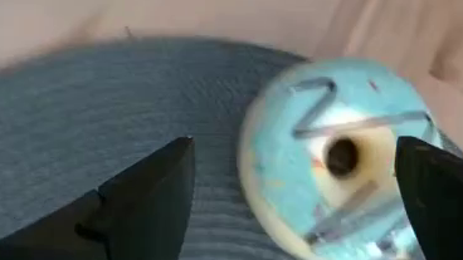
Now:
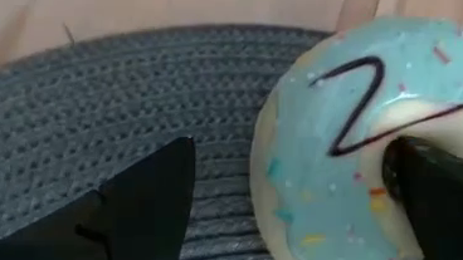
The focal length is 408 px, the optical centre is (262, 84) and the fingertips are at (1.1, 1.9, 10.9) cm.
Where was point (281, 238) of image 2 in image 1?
[254, 180]
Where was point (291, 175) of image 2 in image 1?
[267, 146]
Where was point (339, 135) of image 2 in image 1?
[300, 124]
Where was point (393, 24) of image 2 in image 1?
[347, 64]
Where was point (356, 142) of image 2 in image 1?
[310, 130]
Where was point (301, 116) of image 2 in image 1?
[278, 110]
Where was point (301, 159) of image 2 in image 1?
[275, 136]
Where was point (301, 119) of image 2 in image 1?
[277, 112]
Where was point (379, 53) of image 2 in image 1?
[334, 78]
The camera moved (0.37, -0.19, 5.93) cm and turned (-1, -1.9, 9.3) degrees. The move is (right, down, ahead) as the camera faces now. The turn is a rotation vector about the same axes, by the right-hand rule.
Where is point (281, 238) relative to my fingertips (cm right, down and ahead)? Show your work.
In image 1: (254, 180)
Lens distortion: small
With the camera's turn undone = (254, 180) rotated by (1, 1.9, -9.3) degrees = (282, 172)
Parallax in y = 172 - 238 = -66 px
Pixels from centre = 172 - 84 = 88 px
Depth = (focal length × move down - pixels from centre × move ahead) / parallax = (408 × (-0.19) - 88 × 5.93) / (-66) = (-77.52 - 521.84) / (-66) = -599.36 / (-66) = 9.1 cm
Right of the camera = (x - centre x) × depth / focal length = (281 - 262) × 9.1 / 408 = 0.4 cm
Down from the camera = (y - centre y) × depth / focal length = (238 - 84) × 9.1 / 408 = 3.4 cm
From the fingertips = (right, down, depth) - fingertips = (0.4, 3.4, 9.1) - (1.1, 1.9, 10.9) = (-0.7, 1.5, -1.8) cm
Would closing now pinch that exact spot? yes
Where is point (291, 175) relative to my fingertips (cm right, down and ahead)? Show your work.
In image 1: (267, 146)
Lens distortion: small
With the camera's turn undone = (267, 146) rotated by (1, 1.9, -9.3) degrees = (290, 136)
Parallax in y = 136 - 175 = -39 px
Pixels from centre = 136 - 84 = 52 px
Depth = (focal length × move down - pixels from centre × move ahead) / parallax = (408 × (-0.19) - 52 × 5.93) / (-39) = (-77.52 - 308.36) / (-39) = -385.88 / (-39) = 9.9 cm
Right of the camera = (x - centre x) × depth / focal length = (291 - 262) × 9.9 / 408 = 0.7 cm
Down from the camera = (y - centre y) × depth / focal length = (175 - 84) × 9.9 / 408 = 2.2 cm
From the fingertips = (right, down, depth) - fingertips = (0.7, 2.2, 9.9) - (1.1, 1.9, 10.9) = (-0.4, 0.3, -1.0) cm
Would closing now pinch that exact spot? yes
